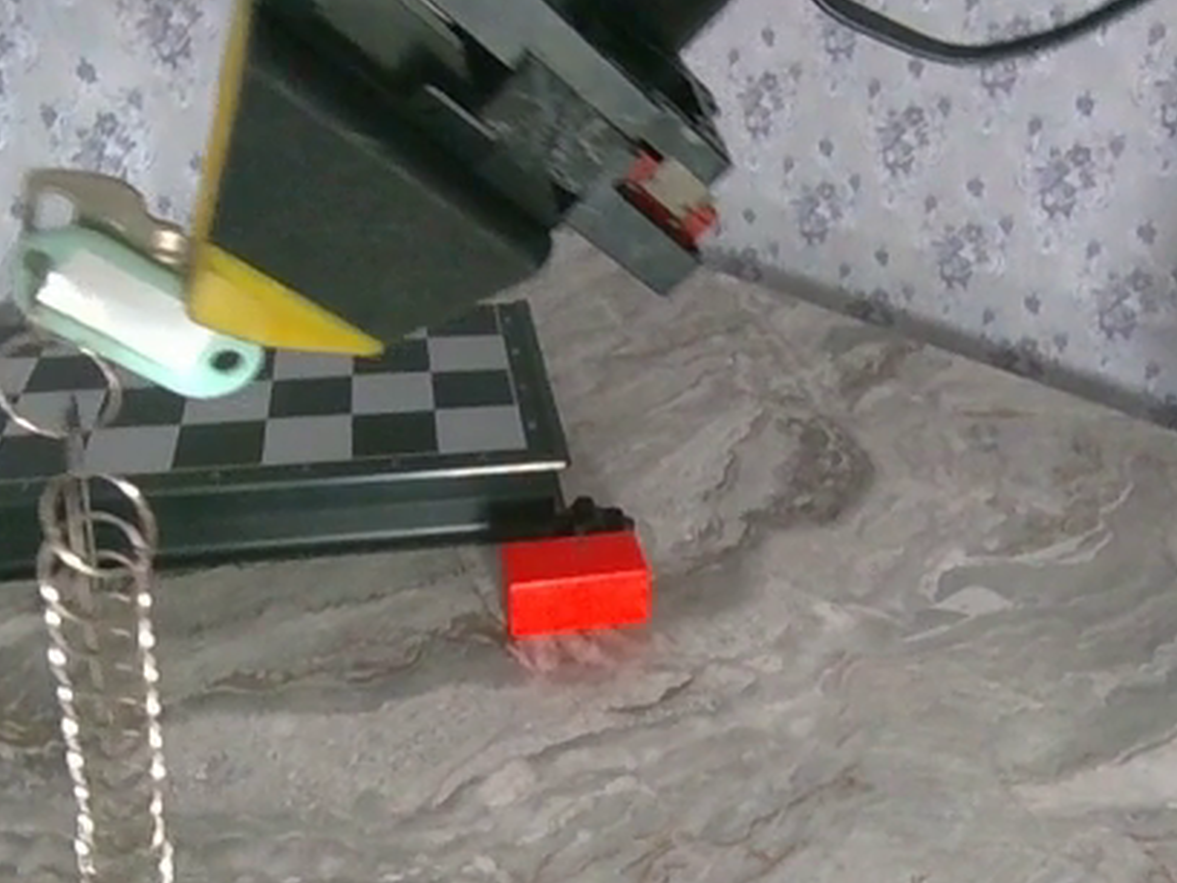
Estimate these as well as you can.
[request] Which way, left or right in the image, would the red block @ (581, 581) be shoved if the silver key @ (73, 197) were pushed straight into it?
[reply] right
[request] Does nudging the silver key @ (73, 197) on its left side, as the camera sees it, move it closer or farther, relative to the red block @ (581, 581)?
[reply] closer
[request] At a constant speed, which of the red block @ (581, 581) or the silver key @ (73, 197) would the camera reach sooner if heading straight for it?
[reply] the silver key
